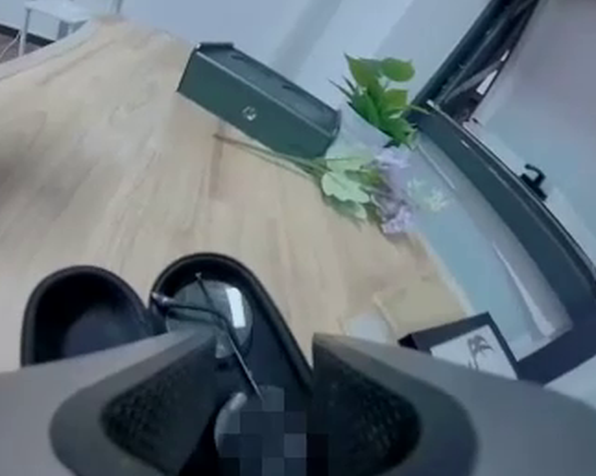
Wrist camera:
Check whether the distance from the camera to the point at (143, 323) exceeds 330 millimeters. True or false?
False.
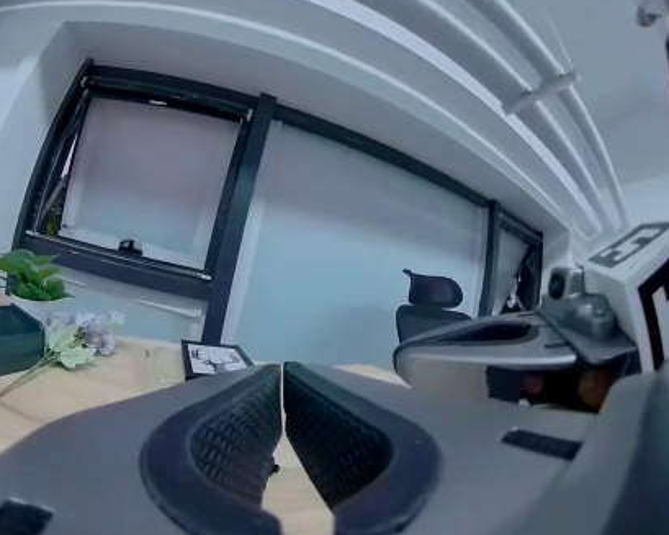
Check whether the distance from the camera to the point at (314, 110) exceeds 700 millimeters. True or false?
True.
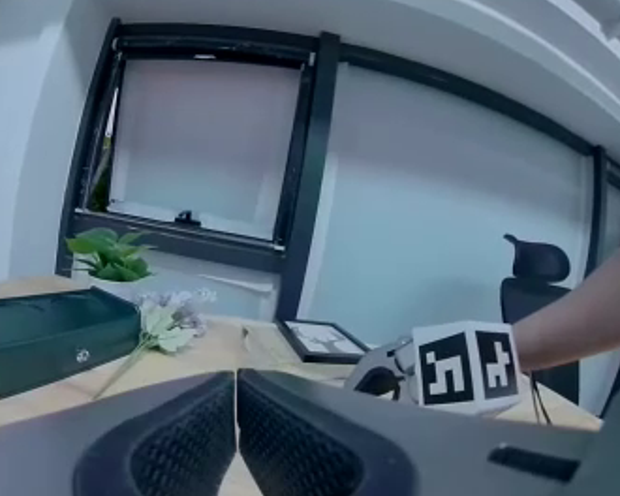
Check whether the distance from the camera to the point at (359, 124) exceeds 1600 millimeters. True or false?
False.
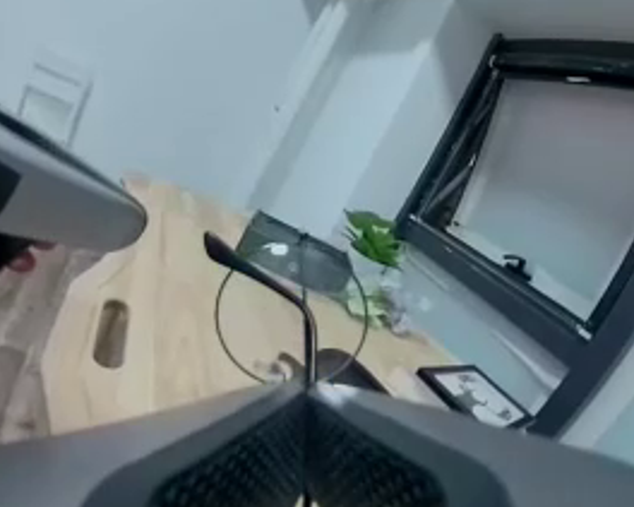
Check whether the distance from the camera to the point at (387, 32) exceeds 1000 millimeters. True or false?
True.
